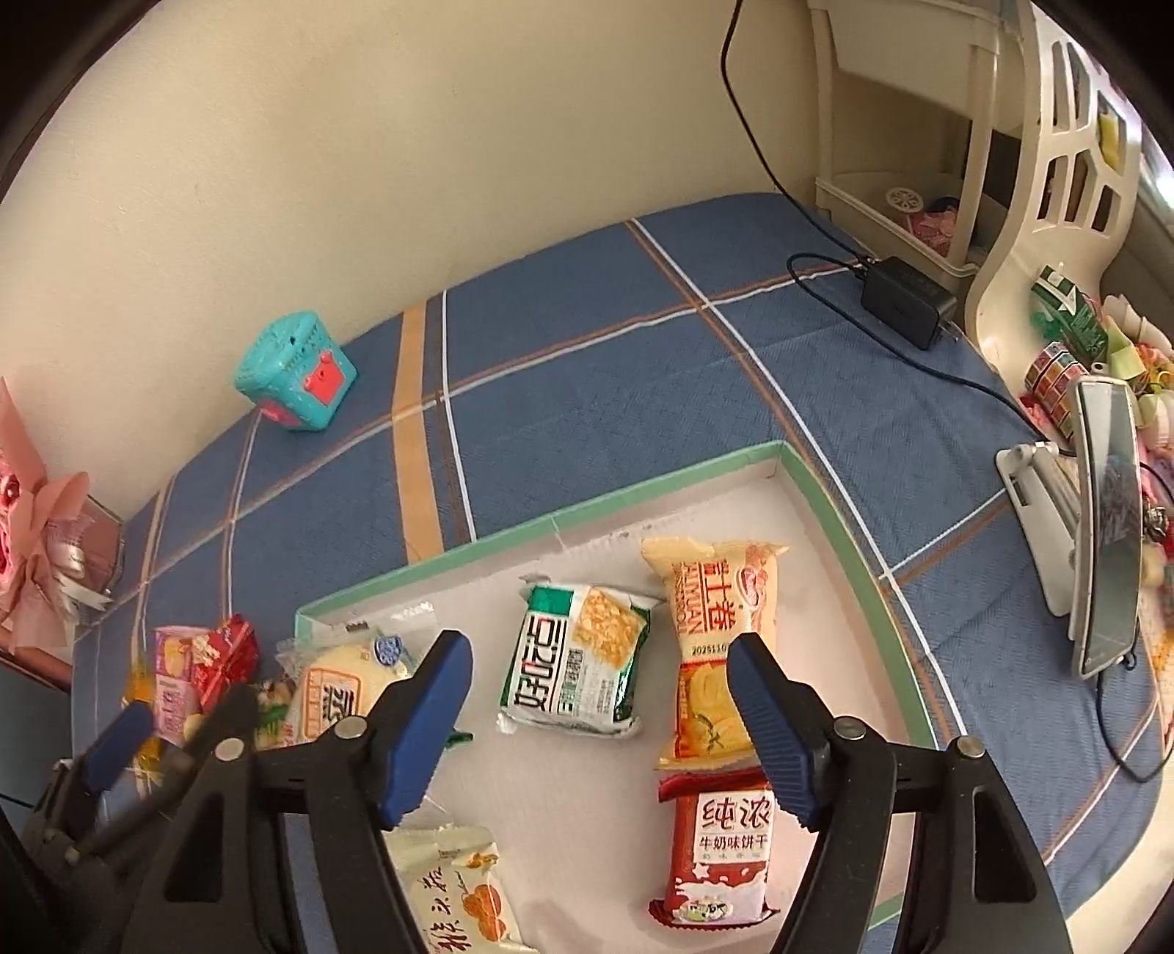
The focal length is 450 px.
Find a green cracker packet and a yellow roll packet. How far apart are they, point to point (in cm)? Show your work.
Green cracker packet: pixel (580, 672), depth ≈ 18.2 cm
Yellow roll packet: pixel (716, 632), depth ≈ 16.5 cm
Offset in the image plane ≈ 5.7 cm
Depth offset = 18.2 - 16.5 = 1.7 cm
Total distance = √(offset in the image plane² + depth offset²) = √(5.7² + 1.7²) = 5.9 cm
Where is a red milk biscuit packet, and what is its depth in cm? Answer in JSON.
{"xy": [723, 845], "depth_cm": 13.9}
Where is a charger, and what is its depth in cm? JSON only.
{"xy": [907, 301], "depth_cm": 23.7}
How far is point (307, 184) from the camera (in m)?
0.271
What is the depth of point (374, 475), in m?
0.292
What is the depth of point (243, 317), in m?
0.345
